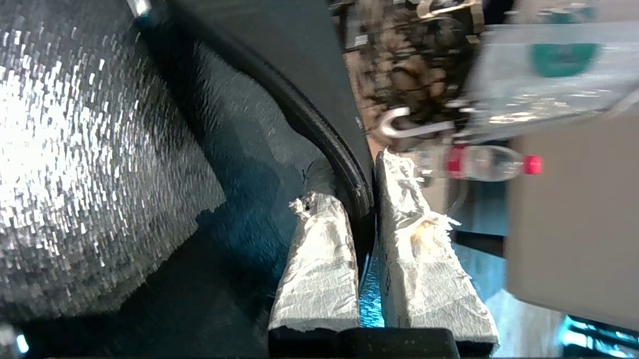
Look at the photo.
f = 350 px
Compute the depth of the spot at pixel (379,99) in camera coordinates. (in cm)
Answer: around 68.8 cm
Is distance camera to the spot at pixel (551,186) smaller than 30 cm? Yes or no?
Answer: no
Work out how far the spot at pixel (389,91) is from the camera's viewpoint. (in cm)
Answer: around 70.6 cm
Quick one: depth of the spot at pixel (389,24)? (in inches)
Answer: around 25.3 in
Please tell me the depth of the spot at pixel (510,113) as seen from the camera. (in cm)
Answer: around 52.4 cm
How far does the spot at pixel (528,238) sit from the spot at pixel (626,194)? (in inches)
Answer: around 7.7 in
